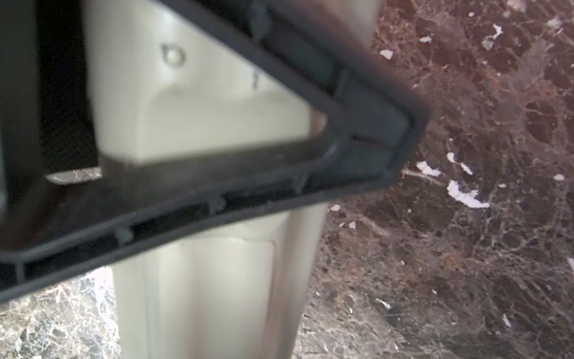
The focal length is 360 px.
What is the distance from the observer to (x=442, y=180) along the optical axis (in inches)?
8.17

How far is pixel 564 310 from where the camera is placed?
0.210m

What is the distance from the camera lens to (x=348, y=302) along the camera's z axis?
0.660 feet

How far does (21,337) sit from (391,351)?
0.211 meters

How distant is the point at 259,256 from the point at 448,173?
0.163 metres

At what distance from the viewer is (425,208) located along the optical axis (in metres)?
0.206

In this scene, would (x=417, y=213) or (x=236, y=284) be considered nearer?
(x=236, y=284)

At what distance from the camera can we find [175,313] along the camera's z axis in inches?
2.81

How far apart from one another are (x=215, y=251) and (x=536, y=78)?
0.677ft

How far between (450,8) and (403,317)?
151mm

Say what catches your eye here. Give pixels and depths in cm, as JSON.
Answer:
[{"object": "remote control", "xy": [223, 325], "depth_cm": 7.5}]

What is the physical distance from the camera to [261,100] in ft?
0.188

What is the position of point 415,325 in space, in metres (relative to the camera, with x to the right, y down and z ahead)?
(0.063, 0.071, 0.204)

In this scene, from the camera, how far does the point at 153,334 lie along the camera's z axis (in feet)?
0.250

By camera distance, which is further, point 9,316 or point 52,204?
point 9,316

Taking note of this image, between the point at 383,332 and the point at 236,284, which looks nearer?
the point at 236,284

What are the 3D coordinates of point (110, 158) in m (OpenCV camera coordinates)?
(-0.033, -0.004, 0.061)

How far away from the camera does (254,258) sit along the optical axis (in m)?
0.070
